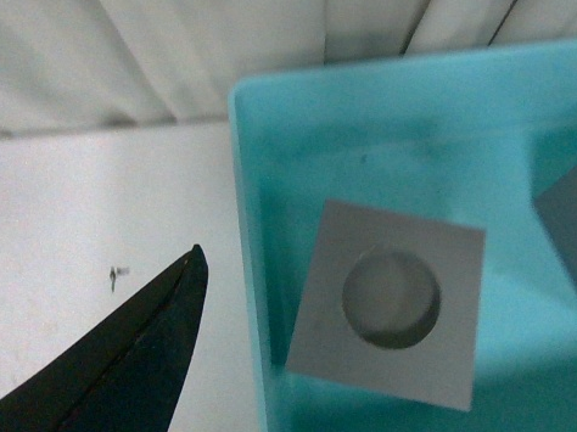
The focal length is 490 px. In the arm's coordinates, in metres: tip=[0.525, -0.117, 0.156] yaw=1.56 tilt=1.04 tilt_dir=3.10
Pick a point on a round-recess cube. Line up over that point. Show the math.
Round-recess cube: at (331, 342)
Spot straight below the gripper: (341, 351)
Offset right in the picture ≈ -0.005 m
Offset up in the picture ≈ 0.005 m
Picture right, in the arm's axes = (cos(yaw), sin(yaw)) = (cos(1.56), sin(1.56)) = (0.011, 1.000)
Picture up, in the arm's axes = (-sin(yaw), cos(yaw)) = (-1.000, 0.011)
Move = offset right × picture right + offset up × picture up = -0.005 × (0.011, 1.000) + 0.005 × (-1.000, 0.011) = (-0.005, -0.005) m
Target = tip + move = (0.525, -0.117) + (-0.005, -0.005) = (0.520, -0.122) m
Length of the move = √((-0.005)² + (-0.005)²) = 0.007 m
Lined up to begin with (within 0.02 m)? 0.007 < 0.02, so yes
